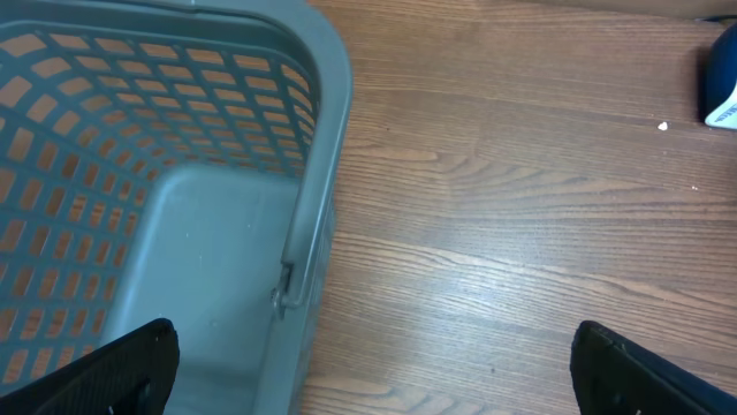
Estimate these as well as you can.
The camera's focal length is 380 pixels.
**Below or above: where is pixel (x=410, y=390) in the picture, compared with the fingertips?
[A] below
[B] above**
A

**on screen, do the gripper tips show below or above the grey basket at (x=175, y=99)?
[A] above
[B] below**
B

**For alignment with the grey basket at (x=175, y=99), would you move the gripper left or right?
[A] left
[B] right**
A

